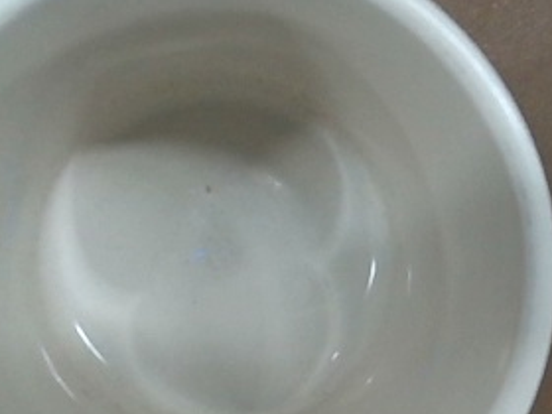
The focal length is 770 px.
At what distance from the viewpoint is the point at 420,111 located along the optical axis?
0.130m

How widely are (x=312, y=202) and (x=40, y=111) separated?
2.50 inches

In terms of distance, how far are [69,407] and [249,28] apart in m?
0.083

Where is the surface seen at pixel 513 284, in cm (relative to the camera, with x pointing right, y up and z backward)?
(3.6, -1.2, -11.4)

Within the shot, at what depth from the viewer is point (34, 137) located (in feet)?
0.481

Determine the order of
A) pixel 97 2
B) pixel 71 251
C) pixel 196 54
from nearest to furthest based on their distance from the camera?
pixel 97 2 → pixel 196 54 → pixel 71 251

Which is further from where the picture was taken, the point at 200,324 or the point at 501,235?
the point at 200,324

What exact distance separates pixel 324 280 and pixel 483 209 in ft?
0.193

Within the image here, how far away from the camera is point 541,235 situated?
0.359 ft

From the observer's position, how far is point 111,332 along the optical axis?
0.565 feet

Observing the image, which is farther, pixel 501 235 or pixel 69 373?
pixel 69 373

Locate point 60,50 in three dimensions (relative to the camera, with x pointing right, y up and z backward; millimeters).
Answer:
(-34, 25, -126)

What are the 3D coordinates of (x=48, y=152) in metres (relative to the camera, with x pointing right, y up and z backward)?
(-0.046, 0.011, -0.157)

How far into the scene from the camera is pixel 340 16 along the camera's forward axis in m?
0.121

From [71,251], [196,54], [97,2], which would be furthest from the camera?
[71,251]

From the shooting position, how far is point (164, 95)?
0.163 m

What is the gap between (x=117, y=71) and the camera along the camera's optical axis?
0.146 m

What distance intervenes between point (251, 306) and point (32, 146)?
0.194 ft

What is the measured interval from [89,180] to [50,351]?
0.125ft

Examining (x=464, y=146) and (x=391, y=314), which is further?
(x=391, y=314)

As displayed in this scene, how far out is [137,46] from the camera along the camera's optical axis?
0.138 meters

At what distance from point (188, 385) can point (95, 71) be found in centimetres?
7.3

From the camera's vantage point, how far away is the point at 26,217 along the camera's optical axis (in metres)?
0.160
